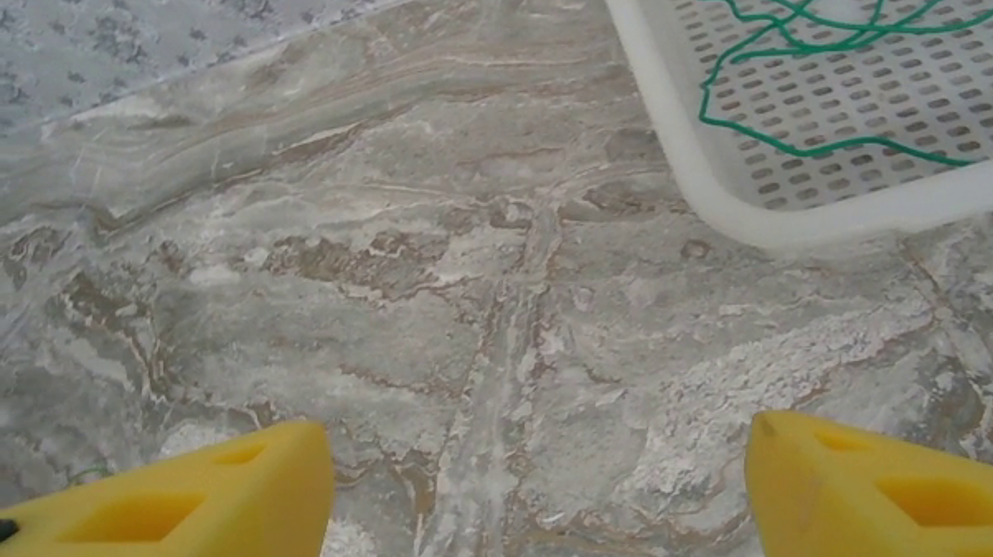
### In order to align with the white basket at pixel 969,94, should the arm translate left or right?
right

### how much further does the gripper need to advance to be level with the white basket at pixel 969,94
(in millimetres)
247 mm

